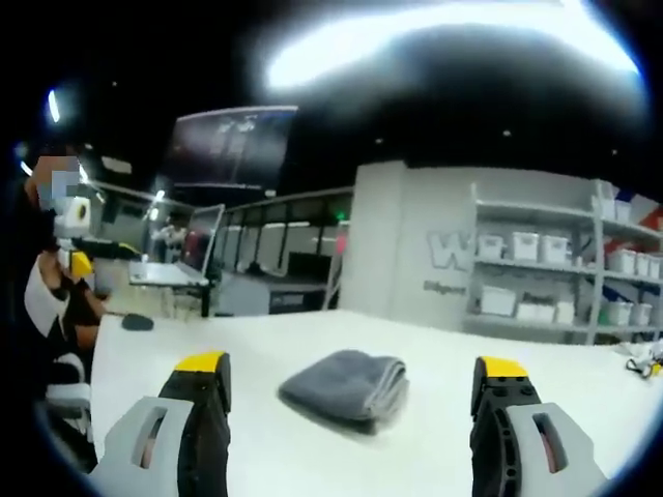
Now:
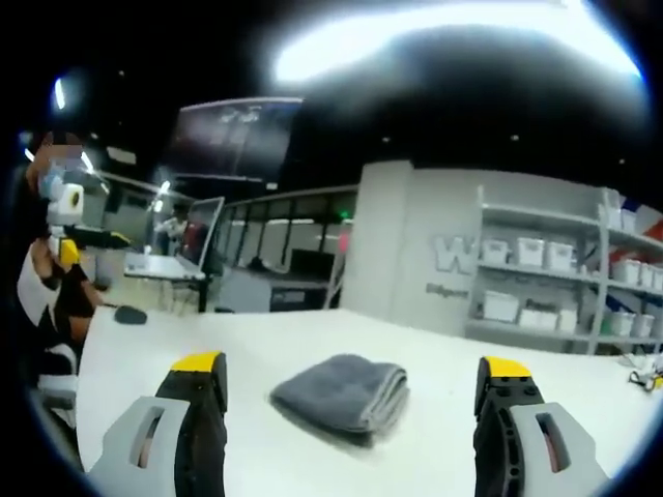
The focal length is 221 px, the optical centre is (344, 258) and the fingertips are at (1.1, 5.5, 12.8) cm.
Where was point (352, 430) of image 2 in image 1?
[356, 418]
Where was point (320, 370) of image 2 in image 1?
[325, 364]
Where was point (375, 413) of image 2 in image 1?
[377, 401]
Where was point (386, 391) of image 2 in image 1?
[387, 382]
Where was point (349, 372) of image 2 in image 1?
[352, 365]
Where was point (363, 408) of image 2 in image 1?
[365, 397]
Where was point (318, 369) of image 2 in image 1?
[323, 364]
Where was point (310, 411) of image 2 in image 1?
[316, 403]
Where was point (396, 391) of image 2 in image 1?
[396, 382]
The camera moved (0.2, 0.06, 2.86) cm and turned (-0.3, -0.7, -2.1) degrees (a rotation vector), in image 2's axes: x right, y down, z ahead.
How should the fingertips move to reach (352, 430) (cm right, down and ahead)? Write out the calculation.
Match in image 1: (356, 418)
Lens distortion: too large to triangulate
Depth by eye ≈ 21.6 cm
Right of the camera ≈ 1.0 cm
Down from the camera ≈ 21.8 cm
From the fingertips = (right, down, depth) − fingertips = (1.0, 21.8, 21.6) − (1.1, 5.5, 12.8) = (-0.1, 16.3, 8.8) cm
Between the fingers? no
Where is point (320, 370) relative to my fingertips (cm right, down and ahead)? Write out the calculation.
Match in image 1: (325, 364)
Lens distortion: small
Corrected for the turn = (325, 364) rotated by (0.3, 0.7, 2.1) degrees = (324, 362)
Shift in y = 362 − 370 = -8 px, too small to triangulate
Depth by eye ≈ 34.7 cm
Right of the camera ≈ -4.2 cm
Down from the camera ≈ 19.4 cm
From the fingertips = (right, down, depth) − fingertips = (-4.2, 19.4, 34.7) − (1.1, 5.5, 12.8) = (-5.3, 13.9, 21.9) cm
Between the fingers? no
